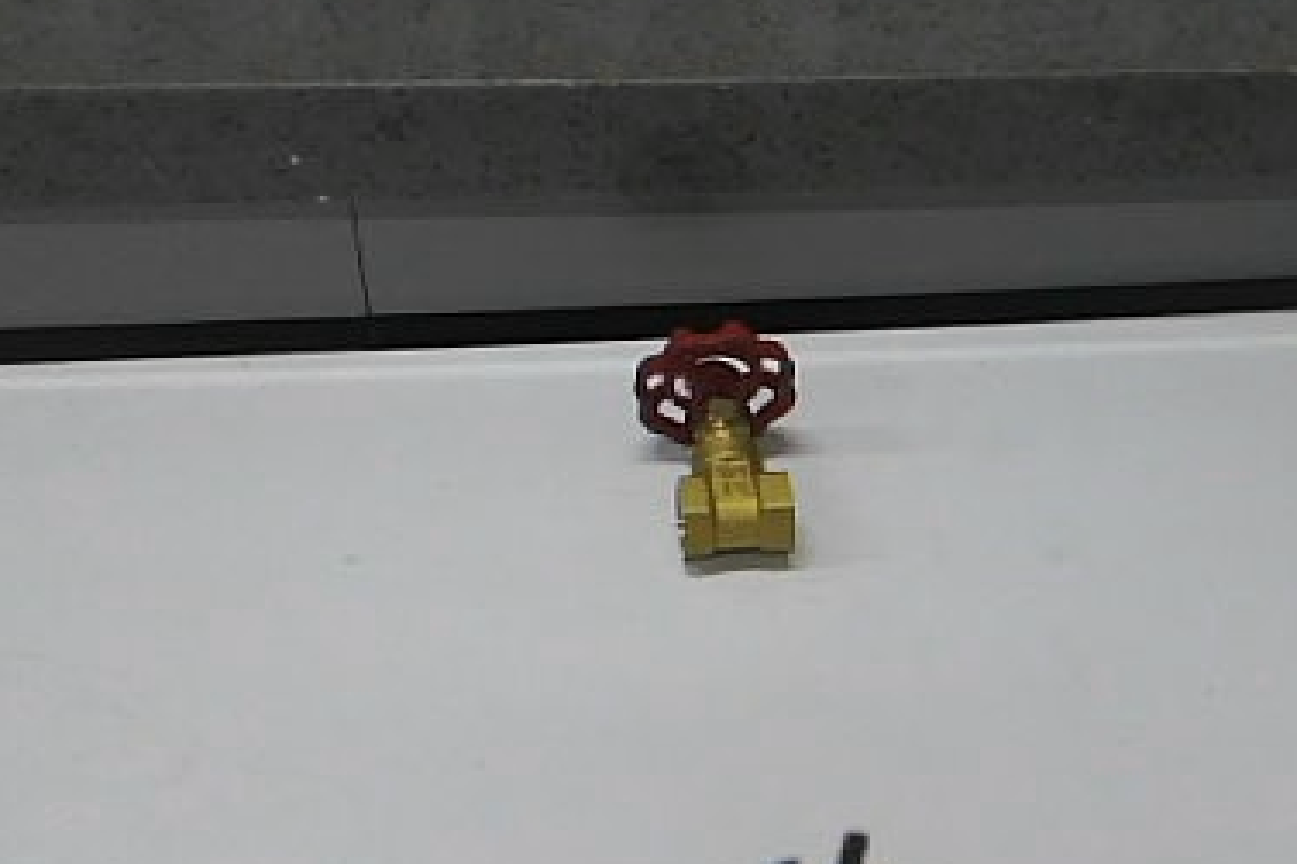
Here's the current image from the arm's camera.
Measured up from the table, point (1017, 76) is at 9.6 cm.
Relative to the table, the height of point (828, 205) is 4.8 cm.
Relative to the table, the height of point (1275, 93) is 8.5 cm.
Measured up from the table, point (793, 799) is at 0.0 cm.
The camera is 32.2 cm above the table.
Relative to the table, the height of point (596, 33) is 9.7 cm.
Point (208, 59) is 10.0 cm above the table.
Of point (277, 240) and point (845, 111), point (845, 111) is higher.
